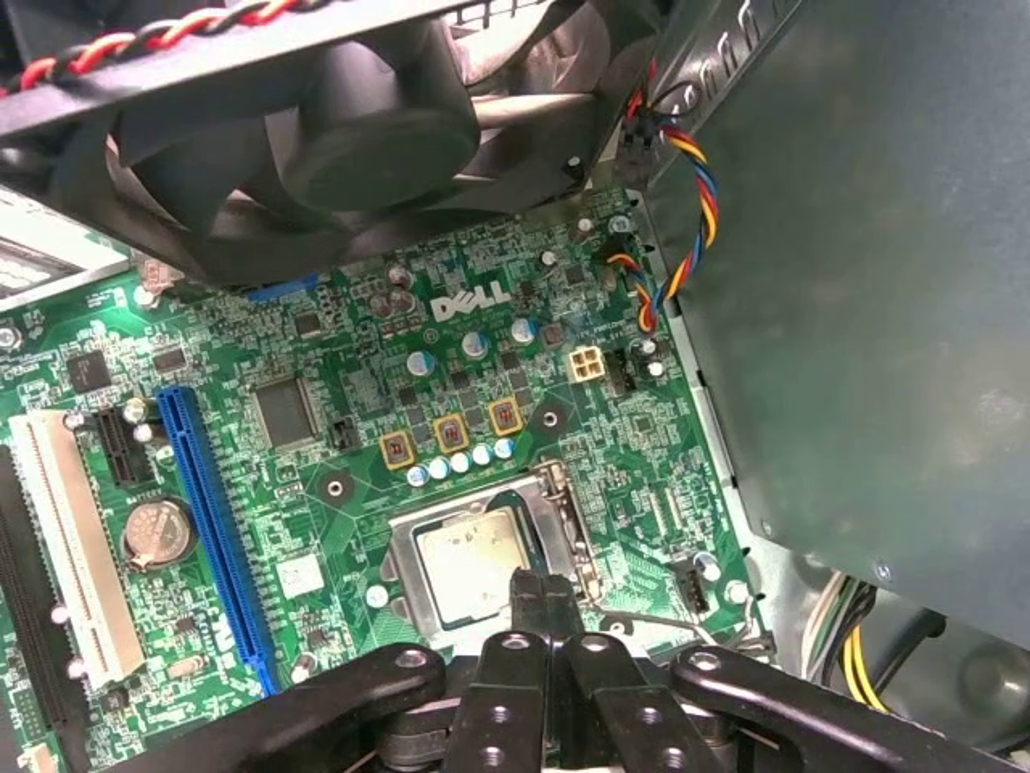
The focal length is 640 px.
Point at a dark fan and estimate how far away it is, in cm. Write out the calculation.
Pixel: (301, 161)
Opposite edges: (66, 213), (633, 86)
Size in pixels = sqrt((633 - 66)^2 + (213 - 86)^2) = 581 px
True size: about 9.5 cm
Depth = focal length * true size / size in pixels = 640 * 9.5 / 581 = 10.5 cm
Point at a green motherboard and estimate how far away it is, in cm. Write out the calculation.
Pixel: (395, 406)
Opposite edges: (39, 536), (692, 403)
Size in pixels = sqrt((692 - 39)^2 + (536 - 403)^2) = 666 px
True size: about 21.3 cm
Depth = focal length * true size / size in pixels = 640 * 21.3 / 666 = 20.5 cm
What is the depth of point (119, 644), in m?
0.197
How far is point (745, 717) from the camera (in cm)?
9.6
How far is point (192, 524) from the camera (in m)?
0.205
